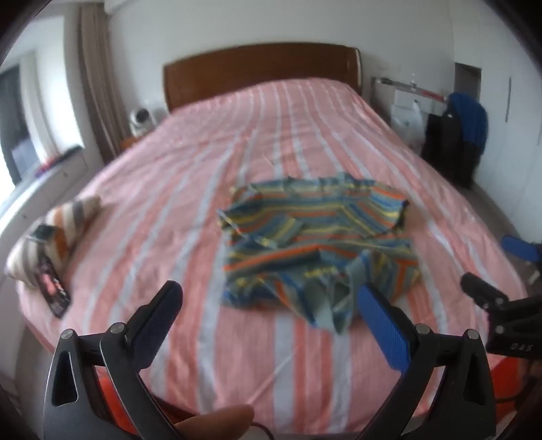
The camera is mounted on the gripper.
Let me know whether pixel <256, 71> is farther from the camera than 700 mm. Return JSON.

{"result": true}

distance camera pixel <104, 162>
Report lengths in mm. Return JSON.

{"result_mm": 1600}

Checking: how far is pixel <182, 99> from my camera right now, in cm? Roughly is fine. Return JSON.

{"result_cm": 145}

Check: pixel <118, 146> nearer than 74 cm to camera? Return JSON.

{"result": false}

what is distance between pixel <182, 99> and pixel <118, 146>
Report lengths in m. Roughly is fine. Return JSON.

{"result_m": 0.87}

